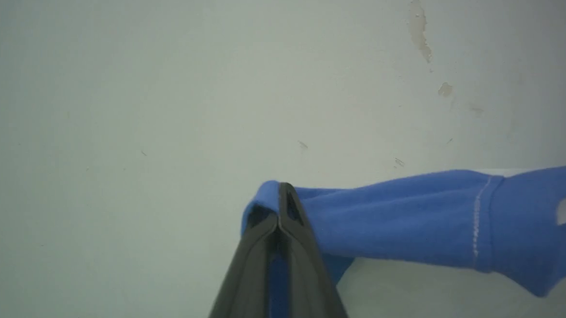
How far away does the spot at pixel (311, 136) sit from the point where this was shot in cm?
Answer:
30.6 cm
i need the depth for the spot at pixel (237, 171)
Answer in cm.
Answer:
31.6 cm
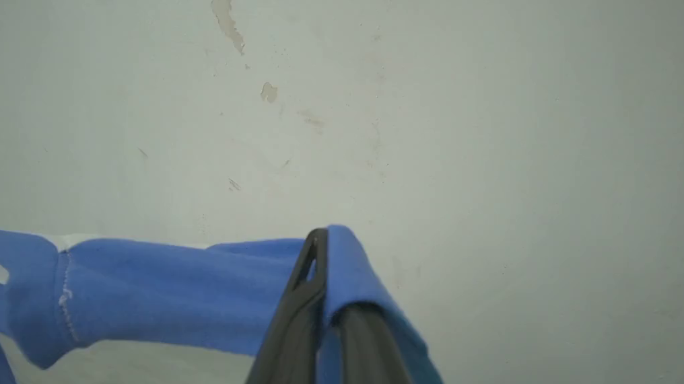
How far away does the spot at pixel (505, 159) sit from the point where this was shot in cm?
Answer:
24.4 cm
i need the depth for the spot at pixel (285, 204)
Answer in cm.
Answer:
32.1 cm
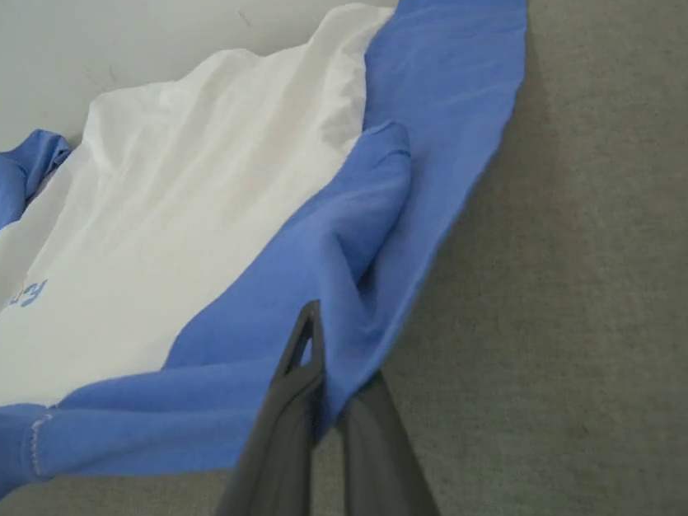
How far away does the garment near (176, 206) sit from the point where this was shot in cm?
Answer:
28.2 cm
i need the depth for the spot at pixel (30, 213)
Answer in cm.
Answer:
35.0 cm
